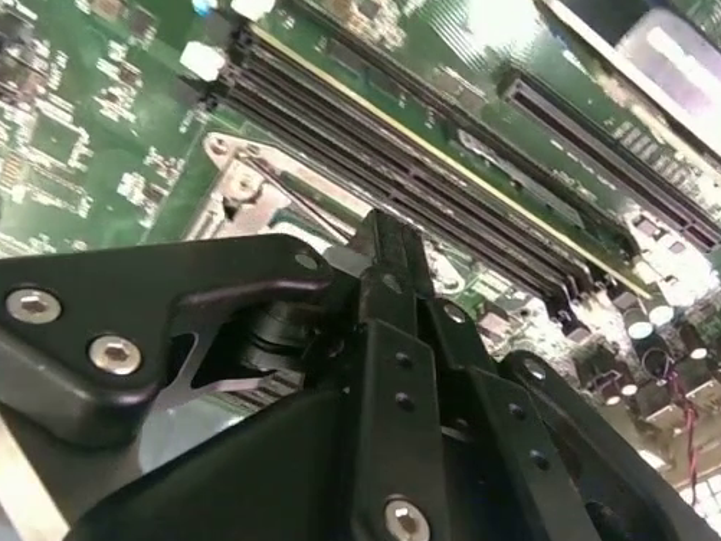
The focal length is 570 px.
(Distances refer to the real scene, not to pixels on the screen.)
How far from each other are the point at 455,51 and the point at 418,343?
9.7cm

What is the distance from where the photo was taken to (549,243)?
0.197 meters

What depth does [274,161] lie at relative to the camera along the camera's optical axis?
0.596ft

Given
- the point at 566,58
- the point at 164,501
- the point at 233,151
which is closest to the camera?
the point at 164,501

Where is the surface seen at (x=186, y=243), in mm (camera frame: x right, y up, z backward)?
(-30, 5, -97)

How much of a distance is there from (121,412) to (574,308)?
169 mm

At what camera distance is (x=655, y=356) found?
0.707 ft

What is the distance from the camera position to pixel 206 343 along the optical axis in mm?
95

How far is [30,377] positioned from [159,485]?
2.0 cm

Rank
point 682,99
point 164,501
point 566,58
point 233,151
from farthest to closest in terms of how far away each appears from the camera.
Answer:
1. point 233,151
2. point 566,58
3. point 682,99
4. point 164,501

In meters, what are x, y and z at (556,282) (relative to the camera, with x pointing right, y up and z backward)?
(0.070, -0.004, -0.204)

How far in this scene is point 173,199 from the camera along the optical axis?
19.4cm

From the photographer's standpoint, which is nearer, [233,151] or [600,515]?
[600,515]

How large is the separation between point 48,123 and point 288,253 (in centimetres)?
11.9

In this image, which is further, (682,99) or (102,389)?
(682,99)

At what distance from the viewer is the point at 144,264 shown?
87 mm

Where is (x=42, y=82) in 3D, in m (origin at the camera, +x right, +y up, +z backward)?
(-0.097, 0.057, -0.171)

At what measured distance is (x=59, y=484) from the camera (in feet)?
0.207

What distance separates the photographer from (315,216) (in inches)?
7.49

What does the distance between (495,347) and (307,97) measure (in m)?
0.126

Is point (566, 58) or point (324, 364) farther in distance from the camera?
point (566, 58)

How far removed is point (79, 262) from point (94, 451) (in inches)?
1.07

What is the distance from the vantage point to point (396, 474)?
0.069m
